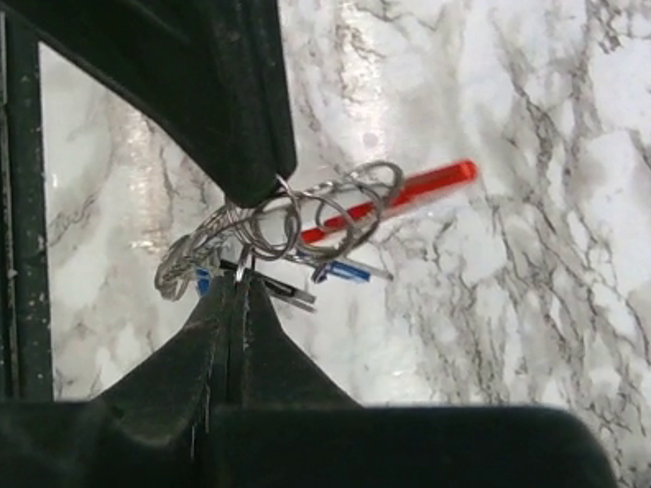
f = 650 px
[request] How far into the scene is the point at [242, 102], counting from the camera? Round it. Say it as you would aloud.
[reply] Thirteen centimetres
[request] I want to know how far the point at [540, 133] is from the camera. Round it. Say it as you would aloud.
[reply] Thirty-nine centimetres
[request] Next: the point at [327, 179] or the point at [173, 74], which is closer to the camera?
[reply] The point at [173, 74]
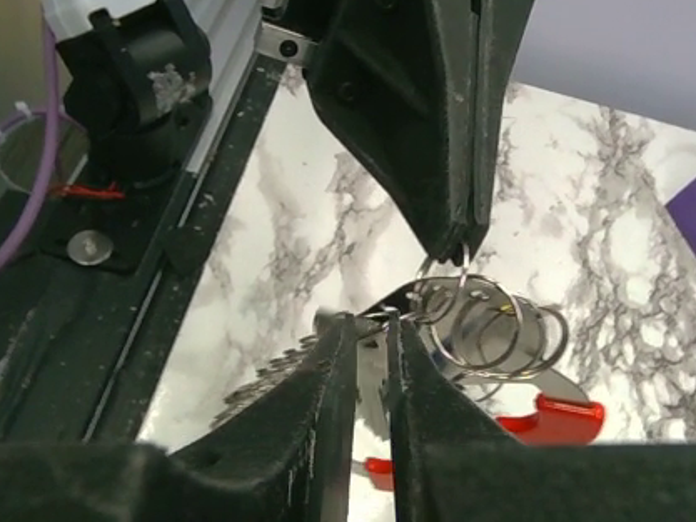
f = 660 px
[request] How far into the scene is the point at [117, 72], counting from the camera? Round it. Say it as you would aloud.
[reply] Forty-one centimetres
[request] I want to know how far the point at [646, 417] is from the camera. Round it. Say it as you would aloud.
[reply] Forty-seven centimetres
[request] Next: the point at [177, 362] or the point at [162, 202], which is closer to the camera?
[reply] The point at [177, 362]
